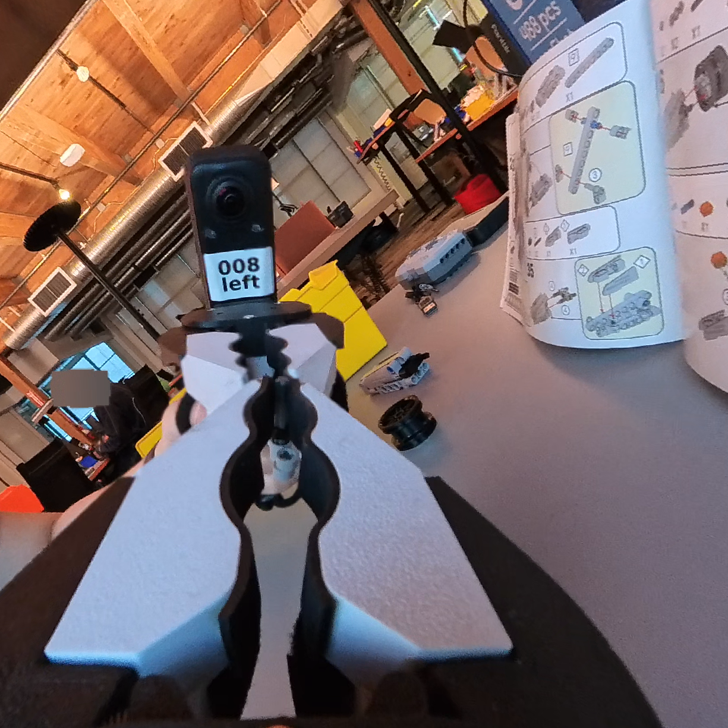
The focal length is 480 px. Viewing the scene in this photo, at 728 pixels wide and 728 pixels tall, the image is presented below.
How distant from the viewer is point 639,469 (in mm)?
180

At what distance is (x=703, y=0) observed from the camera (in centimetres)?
16.0

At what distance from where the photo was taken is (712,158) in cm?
16.7

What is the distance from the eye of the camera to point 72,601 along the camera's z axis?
0.060 m

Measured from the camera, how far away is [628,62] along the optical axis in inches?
7.91

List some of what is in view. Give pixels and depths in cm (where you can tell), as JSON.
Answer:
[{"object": "pale grey connector", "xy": [284, 462], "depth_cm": 17.0}, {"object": "yellow bin", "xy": [352, 311]}, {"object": "black wheel", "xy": [407, 422], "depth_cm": 29.2}, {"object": "grey brick assembly", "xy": [395, 372], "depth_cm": 38.2}]

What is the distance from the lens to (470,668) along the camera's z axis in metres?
0.061

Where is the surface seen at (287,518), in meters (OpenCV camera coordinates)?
(-0.058, 0.115, 0.328)

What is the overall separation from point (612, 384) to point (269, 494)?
17.6cm

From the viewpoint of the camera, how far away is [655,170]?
208 millimetres

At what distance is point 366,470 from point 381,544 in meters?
0.020

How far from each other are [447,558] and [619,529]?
0.111 metres

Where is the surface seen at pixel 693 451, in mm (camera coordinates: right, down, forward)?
(104, 32, 174)

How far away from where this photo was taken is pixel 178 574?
67 millimetres

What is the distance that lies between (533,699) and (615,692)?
11 mm
